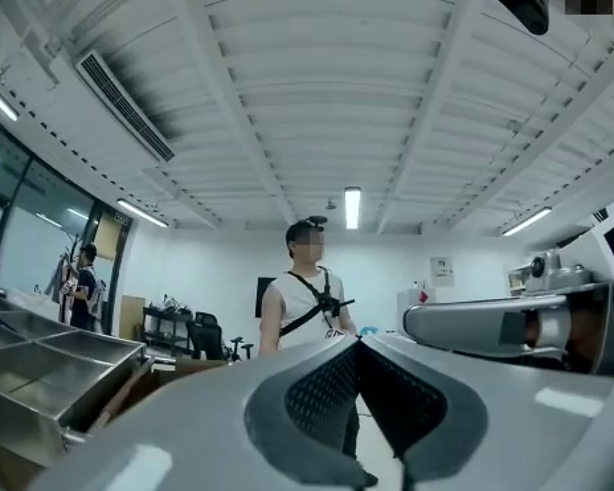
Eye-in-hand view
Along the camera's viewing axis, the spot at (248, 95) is 6.2 ft out.
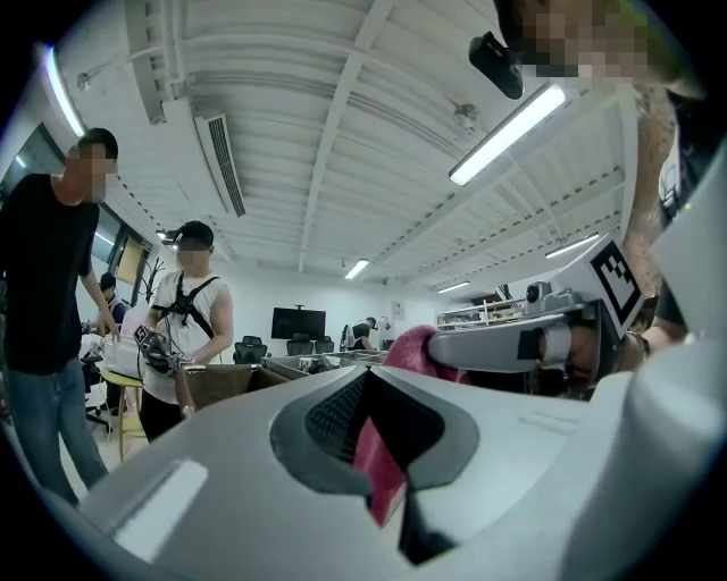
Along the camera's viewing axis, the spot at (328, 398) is 0.2 ft out.
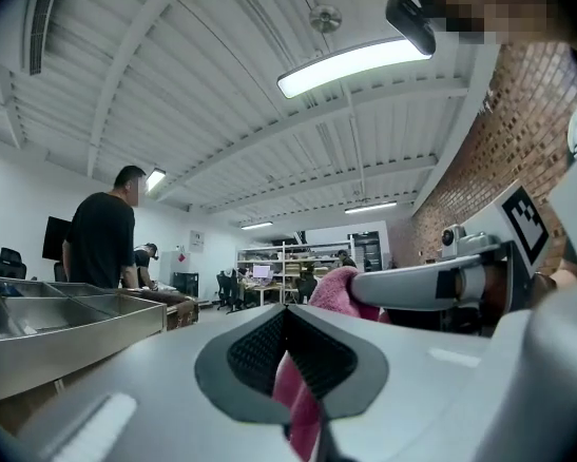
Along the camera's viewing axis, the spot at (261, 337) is 0.3 ft out.
